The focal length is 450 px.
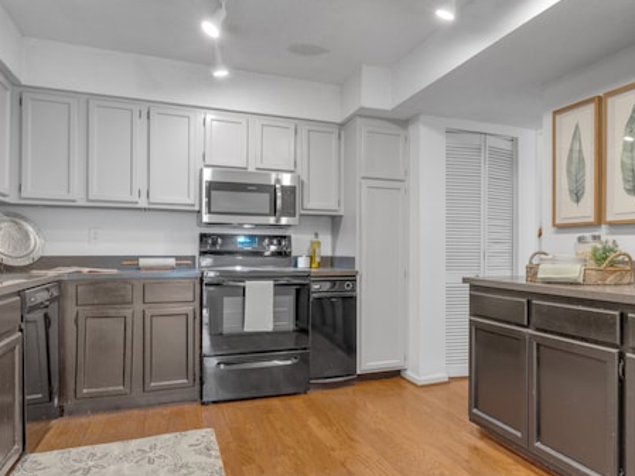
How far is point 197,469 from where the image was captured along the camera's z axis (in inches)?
89.5

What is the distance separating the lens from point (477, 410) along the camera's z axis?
2623 mm

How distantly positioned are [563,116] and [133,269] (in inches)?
132

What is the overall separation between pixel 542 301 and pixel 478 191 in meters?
1.95

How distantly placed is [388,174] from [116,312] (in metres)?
2.36

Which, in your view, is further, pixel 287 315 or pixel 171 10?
pixel 287 315

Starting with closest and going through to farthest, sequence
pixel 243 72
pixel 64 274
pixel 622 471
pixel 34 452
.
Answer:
pixel 622 471
pixel 34 452
pixel 64 274
pixel 243 72

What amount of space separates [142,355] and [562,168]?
310 cm

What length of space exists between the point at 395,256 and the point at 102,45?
2772 mm

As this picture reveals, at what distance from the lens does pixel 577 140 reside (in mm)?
2727

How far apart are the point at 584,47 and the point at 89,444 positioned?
357 cm

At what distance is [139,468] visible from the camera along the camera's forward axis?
231 cm

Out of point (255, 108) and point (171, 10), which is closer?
point (171, 10)

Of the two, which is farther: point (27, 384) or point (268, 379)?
point (268, 379)

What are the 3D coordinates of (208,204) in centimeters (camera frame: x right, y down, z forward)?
(-86, -27, 366)

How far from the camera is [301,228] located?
421cm

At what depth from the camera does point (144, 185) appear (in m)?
3.60

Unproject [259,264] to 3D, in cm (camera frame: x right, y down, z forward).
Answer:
(-50, 24, 398)

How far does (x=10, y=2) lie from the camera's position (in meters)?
2.88

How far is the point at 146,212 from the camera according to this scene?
3837mm

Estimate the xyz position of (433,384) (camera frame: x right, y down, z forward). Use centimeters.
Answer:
(96, 121, 364)

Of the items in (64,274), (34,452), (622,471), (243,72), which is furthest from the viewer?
(243,72)

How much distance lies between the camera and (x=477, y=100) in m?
3.38
